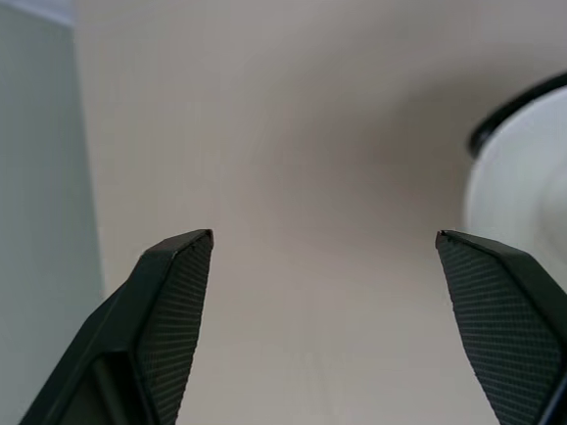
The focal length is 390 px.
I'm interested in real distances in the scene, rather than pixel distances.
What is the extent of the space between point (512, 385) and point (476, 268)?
0.024 meters

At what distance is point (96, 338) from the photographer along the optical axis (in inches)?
2.36

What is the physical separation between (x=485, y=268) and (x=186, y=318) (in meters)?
0.063

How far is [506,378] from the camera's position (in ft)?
0.236

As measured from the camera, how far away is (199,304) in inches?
3.58

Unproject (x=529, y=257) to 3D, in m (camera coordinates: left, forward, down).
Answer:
(-0.049, 0.076, 0.009)

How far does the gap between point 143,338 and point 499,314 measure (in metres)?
0.066

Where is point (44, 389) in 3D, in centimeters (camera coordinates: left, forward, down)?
(3.6, 5.7, 2.7)

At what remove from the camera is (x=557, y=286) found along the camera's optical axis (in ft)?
0.224

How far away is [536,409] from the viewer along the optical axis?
6.4 cm

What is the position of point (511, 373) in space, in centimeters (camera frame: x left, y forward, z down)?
(-4.3, 7.1, 3.0)

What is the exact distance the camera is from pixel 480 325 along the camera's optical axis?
0.082 metres

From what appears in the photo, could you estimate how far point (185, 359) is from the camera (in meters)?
0.080

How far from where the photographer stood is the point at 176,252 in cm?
7.7

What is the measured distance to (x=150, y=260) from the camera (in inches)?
2.96
